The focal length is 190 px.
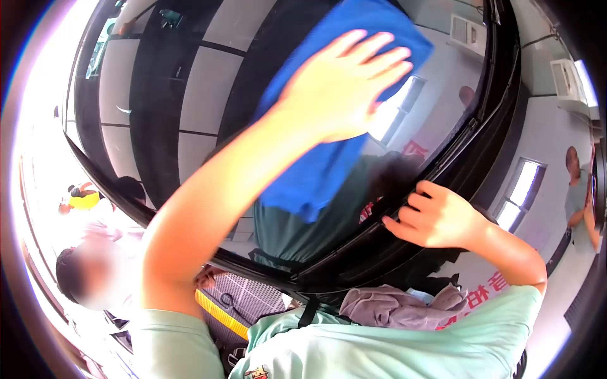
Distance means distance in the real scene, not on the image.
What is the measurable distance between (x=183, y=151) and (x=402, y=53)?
143.6cm

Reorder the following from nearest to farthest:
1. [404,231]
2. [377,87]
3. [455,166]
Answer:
[377,87] < [404,231] < [455,166]

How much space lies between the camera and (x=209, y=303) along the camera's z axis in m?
2.125

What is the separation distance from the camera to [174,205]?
0.533 feet

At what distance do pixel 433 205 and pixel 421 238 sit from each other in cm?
4.9

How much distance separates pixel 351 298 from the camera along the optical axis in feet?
1.254

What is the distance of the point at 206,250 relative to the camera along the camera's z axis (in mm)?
187

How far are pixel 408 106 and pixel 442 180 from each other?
4.830ft

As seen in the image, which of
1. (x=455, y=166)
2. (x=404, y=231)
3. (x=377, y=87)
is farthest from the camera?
(x=455, y=166)

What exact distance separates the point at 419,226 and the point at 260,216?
0.418 meters

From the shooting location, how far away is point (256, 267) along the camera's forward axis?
379mm

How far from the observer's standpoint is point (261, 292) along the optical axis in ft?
6.111

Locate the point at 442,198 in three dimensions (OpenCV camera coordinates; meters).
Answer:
(0.174, 0.016, 0.219)

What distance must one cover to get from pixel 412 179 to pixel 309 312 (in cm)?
43.6

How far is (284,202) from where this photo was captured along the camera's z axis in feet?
0.908

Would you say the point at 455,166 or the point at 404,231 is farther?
the point at 455,166

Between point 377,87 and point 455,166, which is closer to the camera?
point 377,87

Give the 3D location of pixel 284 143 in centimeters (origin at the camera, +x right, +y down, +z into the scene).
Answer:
(-2.9, -4.3, 19.0)

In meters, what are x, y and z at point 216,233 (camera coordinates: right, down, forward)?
(-0.103, 0.050, 0.186)

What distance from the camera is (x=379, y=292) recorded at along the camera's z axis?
13.22 inches

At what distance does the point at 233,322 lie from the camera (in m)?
2.028

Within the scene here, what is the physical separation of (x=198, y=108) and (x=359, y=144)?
134.0 centimetres
